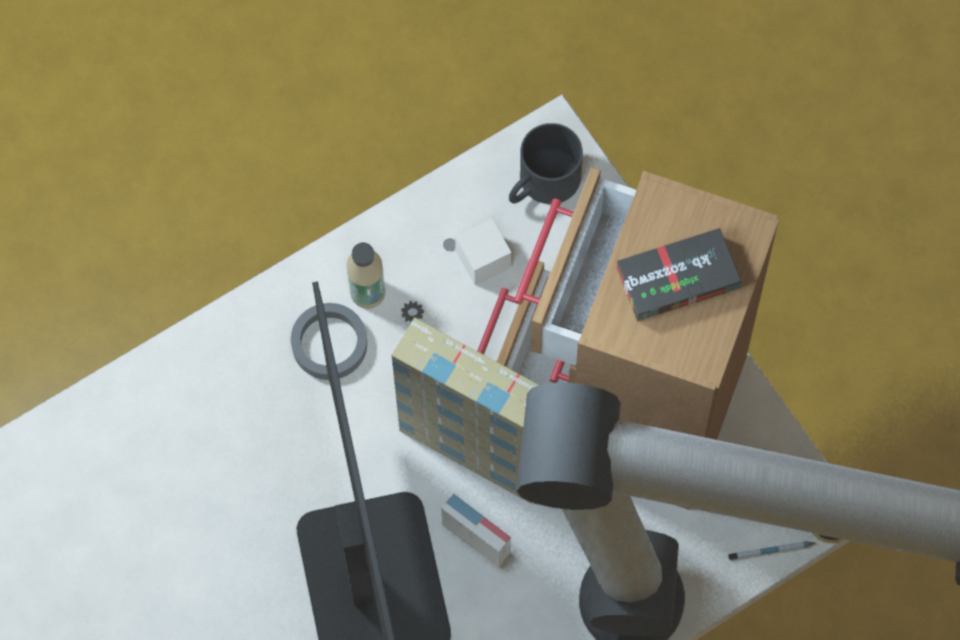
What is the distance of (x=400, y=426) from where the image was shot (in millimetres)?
3802

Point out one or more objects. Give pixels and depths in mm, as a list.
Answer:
- mug [549,164]: 3954 mm
- gear [408,308]: 3879 mm

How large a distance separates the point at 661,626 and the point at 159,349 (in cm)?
78.3

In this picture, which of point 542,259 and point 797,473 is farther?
point 542,259

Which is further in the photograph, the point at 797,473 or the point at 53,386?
the point at 53,386

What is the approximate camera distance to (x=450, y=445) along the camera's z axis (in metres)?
3.75

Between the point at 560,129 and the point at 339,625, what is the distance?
733 millimetres

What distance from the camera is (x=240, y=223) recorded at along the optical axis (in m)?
4.95

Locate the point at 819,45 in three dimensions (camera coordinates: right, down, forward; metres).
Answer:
(0.595, -0.481, 5.058)

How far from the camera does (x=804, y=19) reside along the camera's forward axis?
507.6 cm

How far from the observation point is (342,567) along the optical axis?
3.75 meters

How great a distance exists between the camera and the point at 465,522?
12.151 feet

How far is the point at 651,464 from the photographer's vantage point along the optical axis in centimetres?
313.8

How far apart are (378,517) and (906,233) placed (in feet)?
4.92

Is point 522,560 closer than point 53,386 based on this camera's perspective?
Yes

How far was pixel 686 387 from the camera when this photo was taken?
335.8 centimetres

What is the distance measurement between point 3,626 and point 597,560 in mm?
823

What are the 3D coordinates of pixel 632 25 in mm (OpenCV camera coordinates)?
(268, -517, 5075)
